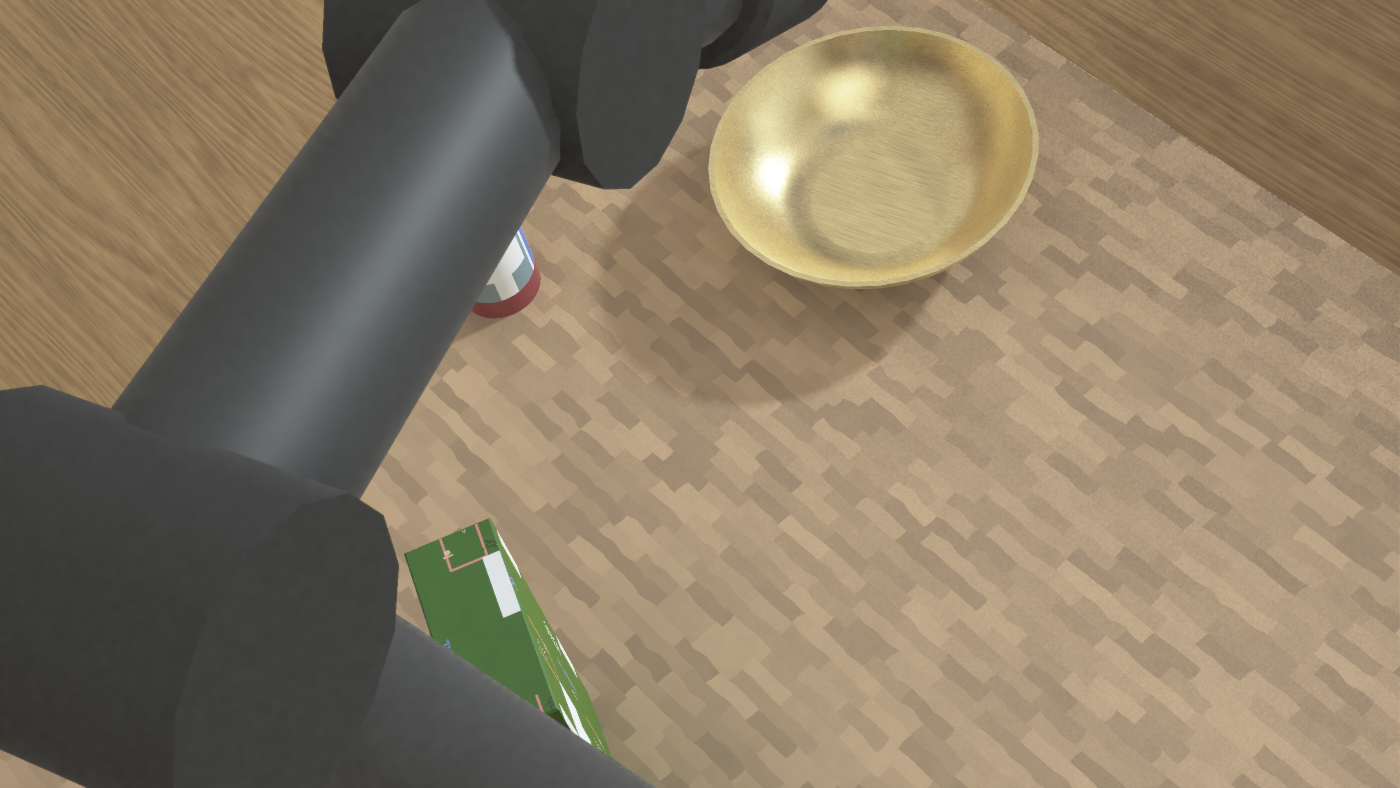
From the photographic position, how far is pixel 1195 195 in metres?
1.06

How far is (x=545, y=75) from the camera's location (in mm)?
479

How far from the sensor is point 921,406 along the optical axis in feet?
3.34

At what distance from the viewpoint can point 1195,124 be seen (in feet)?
6.45

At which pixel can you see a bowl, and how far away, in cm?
(873, 157), 110.3 cm

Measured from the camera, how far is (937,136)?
43.31 inches

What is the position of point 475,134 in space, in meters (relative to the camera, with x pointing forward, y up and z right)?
(0.456, 0.059, -0.051)

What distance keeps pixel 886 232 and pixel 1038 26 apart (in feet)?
3.50

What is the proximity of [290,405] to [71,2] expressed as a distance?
2.12 m

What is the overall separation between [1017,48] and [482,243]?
2.415 ft

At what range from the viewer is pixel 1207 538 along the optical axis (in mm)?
950

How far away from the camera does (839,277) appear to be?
1049mm

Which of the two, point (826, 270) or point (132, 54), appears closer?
point (826, 270)

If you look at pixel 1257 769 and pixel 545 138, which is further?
pixel 1257 769

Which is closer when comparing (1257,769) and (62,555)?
(62,555)

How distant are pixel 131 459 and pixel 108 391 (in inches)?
68.50

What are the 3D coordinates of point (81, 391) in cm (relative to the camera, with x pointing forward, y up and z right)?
(204.0, 0.3, -63.3)

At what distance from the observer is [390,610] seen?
15.67 inches
